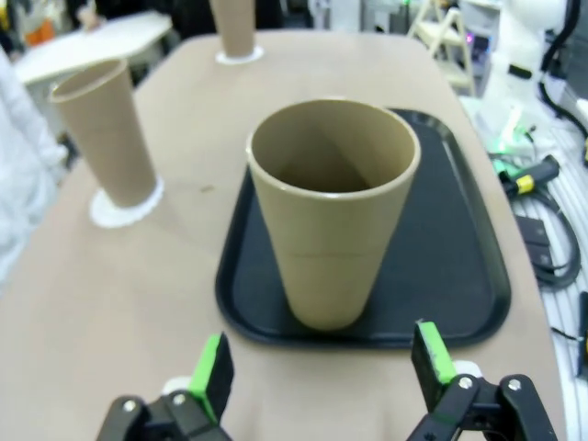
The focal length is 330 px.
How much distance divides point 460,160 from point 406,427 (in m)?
0.317

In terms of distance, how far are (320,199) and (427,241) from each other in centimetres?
21.6

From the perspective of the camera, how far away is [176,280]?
294mm

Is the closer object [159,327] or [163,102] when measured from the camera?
[159,327]

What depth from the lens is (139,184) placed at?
1.120ft

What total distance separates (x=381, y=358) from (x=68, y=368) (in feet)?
0.900

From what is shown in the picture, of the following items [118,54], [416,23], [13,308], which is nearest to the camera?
[13,308]

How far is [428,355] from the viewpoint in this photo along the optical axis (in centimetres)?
10.7

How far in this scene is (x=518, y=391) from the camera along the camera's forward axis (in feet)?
0.252

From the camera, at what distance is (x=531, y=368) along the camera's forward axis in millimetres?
219

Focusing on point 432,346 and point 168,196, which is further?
point 168,196

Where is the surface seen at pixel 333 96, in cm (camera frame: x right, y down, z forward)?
(6.0, -20.7, 50.1)

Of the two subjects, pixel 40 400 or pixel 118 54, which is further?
pixel 118 54

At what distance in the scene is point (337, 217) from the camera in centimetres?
14.2

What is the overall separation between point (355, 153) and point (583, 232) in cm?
60.4

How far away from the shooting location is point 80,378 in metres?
0.228

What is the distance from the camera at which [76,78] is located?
0.883 ft

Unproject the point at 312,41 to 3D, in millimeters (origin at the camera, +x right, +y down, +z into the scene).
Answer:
(40, -418, 676)

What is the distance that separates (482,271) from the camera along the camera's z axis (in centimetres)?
28.6

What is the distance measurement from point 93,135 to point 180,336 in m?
0.203

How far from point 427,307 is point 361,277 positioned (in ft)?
0.362

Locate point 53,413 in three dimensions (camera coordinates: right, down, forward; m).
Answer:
(-0.212, 0.164, 0.202)

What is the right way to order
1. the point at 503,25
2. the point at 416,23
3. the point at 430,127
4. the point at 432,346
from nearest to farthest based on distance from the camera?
the point at 432,346, the point at 430,127, the point at 503,25, the point at 416,23
